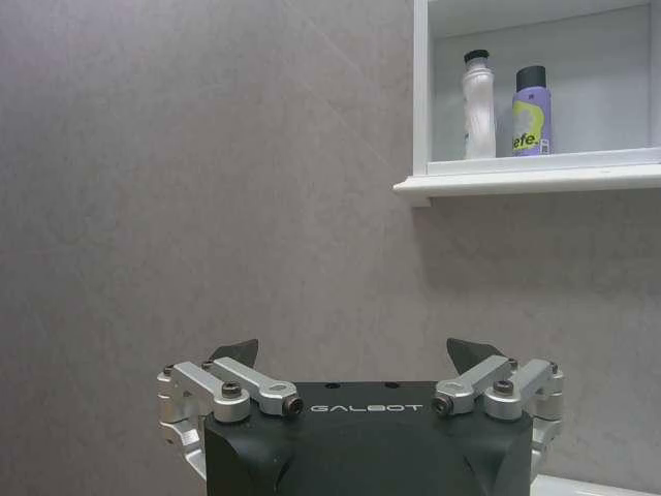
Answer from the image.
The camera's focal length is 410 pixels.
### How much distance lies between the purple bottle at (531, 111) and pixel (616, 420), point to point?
Around 0.404 meters, point to point.

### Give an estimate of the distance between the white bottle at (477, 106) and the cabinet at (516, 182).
Straight line: 0.122 meters.

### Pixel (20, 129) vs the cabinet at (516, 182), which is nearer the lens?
It's the cabinet at (516, 182).

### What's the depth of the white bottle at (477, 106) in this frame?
Its depth is about 0.508 meters.

